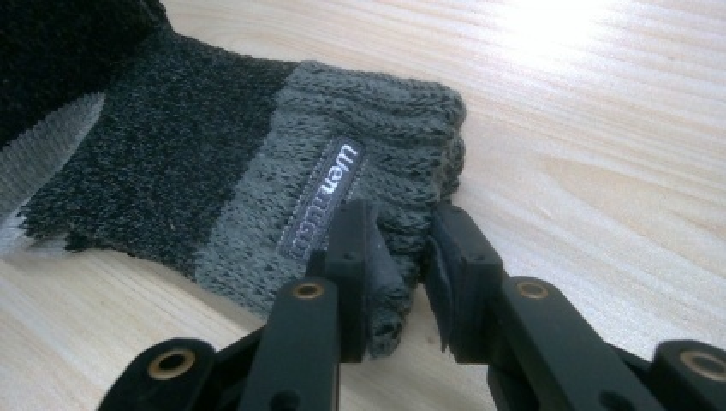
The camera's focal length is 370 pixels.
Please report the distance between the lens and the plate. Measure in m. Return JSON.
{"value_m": null}
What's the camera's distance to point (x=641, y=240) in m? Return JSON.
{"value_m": 0.12}
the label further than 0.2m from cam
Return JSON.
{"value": false}
